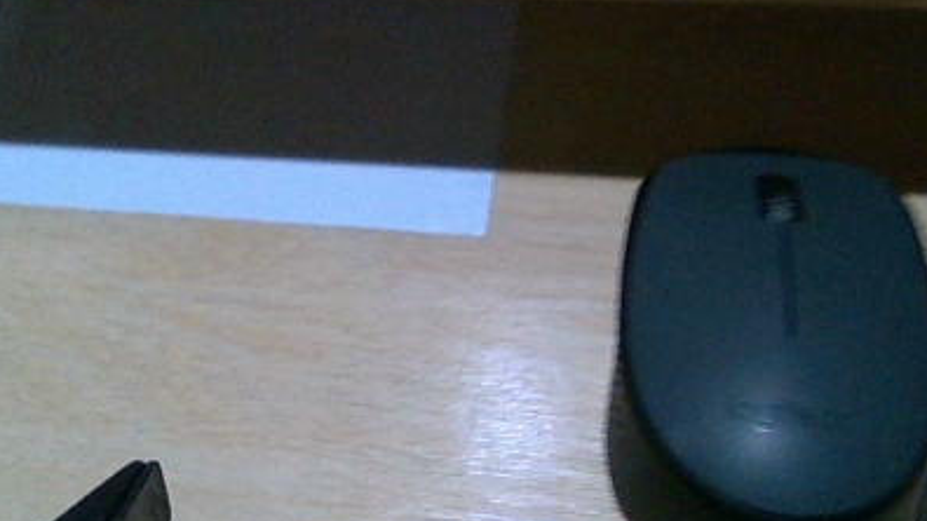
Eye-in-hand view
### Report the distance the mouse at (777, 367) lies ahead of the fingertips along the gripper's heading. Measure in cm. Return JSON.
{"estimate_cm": 5.6}

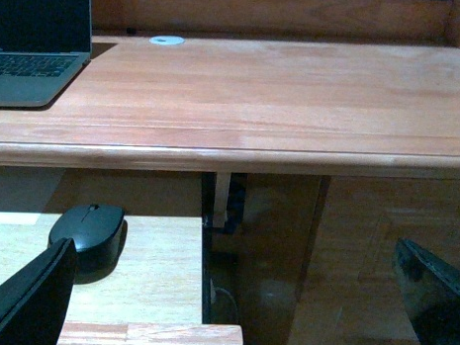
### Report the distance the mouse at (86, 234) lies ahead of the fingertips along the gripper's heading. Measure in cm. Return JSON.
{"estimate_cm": 17.4}

